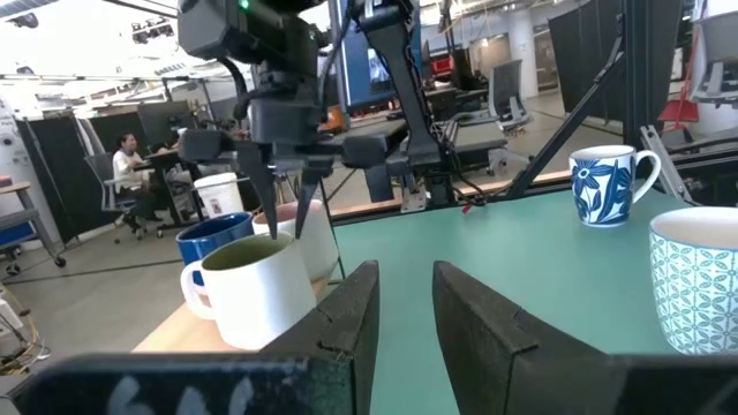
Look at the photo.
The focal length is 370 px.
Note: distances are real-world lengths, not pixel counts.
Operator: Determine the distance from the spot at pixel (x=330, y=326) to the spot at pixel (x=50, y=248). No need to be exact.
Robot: 18 ft
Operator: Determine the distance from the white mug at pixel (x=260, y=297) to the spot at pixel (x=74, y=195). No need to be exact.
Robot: 18 ft
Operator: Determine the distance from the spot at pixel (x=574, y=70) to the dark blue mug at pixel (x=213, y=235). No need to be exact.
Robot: 15 ft
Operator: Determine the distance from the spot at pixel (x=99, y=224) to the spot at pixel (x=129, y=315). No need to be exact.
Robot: 9 ft
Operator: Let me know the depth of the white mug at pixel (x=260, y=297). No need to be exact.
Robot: 1 ft
